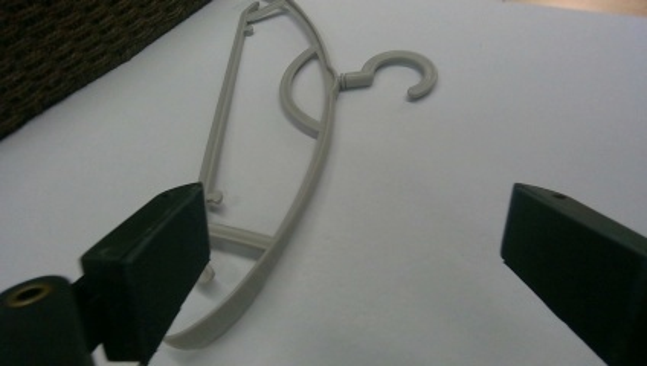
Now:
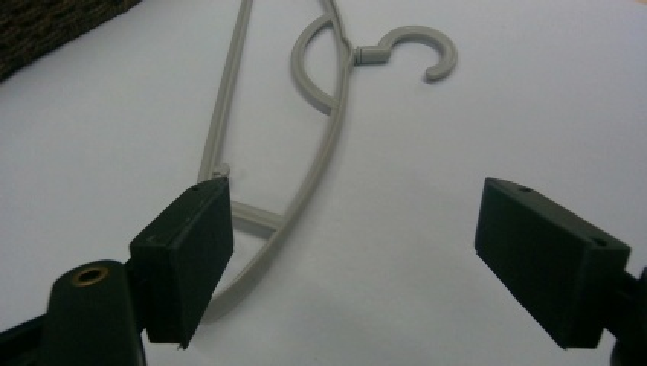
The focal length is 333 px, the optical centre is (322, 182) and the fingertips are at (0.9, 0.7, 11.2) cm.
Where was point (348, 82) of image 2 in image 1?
[334, 107]
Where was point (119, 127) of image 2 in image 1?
[119, 165]
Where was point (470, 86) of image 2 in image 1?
[452, 101]
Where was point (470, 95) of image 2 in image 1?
[453, 110]
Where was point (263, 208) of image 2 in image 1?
[255, 230]
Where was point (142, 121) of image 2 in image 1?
[141, 157]
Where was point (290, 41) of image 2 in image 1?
[279, 75]
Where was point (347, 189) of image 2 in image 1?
[336, 208]
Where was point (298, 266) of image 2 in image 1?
[291, 285]
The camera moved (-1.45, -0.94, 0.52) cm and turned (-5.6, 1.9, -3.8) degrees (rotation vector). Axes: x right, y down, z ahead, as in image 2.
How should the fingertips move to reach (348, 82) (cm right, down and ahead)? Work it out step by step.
Match in image 1: (334, 107)
Lens distortion: small
Corrected for the turn = (334, 107) rotated by (5.6, -1.9, 3.8) degrees = (329, 73)
Shift in x = 329 - 348 = -19 px
Pixels from centre = 329 - 322 = 7 px
Depth = (focal length · move right - pixels from centre · move ahead) / shift = (333 · (-1.45) - 7 · 0.52) / (-19) = (-482.85 - 3.64) / (-19) = -486.49 / (-19) = 25.6 cm
Right of the camera = (x - centre x) · depth / focal length = (348 - 322) · 25.6 / 333 = 2.0 cm
Down from the camera = (y - centre y) · depth / focal length = (82 - 182) · 25.6 / 333 = -7.7 cm
Offset = (right, down, depth) - fingertips = (2.0, -7.7, 25.6) - (0.9, 0.7, 11.2) = (1.1, -8.4, 14.4) cm
Between the fingers? no
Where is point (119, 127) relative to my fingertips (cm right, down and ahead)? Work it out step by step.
Match in image 1: (119, 165)
Lens distortion: small
Corrected for the turn = (119, 165) rotated by (5.6, -1.9, 3.8) degrees = (104, 117)
Shift in x = 104 - 119 = -15 px
Pixels from centre = 104 - 322 = -218 px
Depth = (focal length · move right - pixels from centre · move ahead) / shift = (333 · (-1.45) - (-218) · 0.52) / (-15) = (-482.85 - (-113.36)) / (-15) = -369.49 / (-15) = 24.6 cm
Right of the camera = (x - centre x) · depth / focal length = (119 - 322) · 24.6 / 333 = -15.0 cm
Down from the camera = (y - centre y) · depth / focal length = (127 - 182) · 24.6 / 333 = -4.1 cm
Offset = (right, down, depth) - fingertips = (-15.0, -4.1, 24.6) - (0.9, 0.7, 11.2) = (-15.9, -4.8, 13.4) cm
Between the fingers? no
